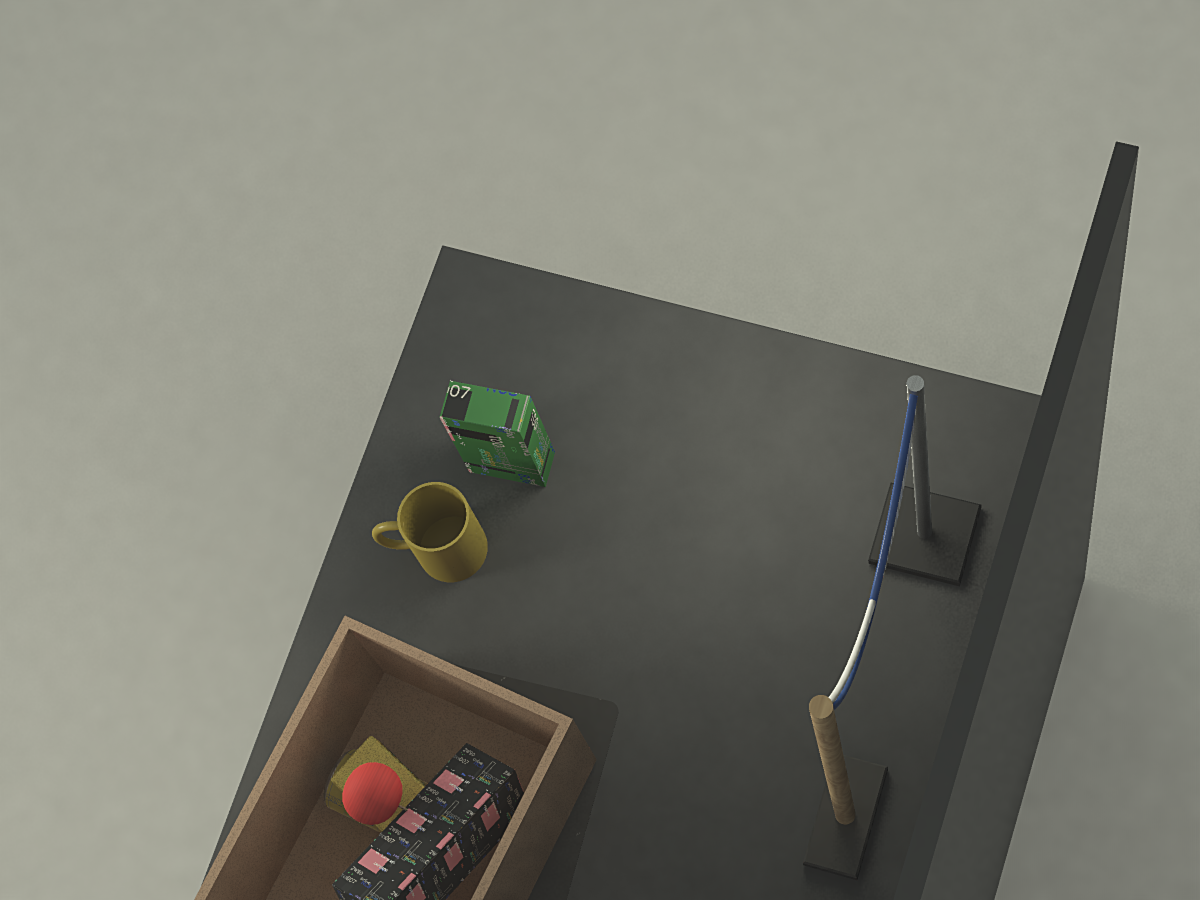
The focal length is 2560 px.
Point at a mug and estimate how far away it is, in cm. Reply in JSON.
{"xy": [438, 532], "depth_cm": 278.3}
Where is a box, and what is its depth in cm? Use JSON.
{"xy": [498, 433], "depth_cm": 265.2}
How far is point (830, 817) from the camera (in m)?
2.60
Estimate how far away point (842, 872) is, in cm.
258.4
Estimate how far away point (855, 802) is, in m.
2.61
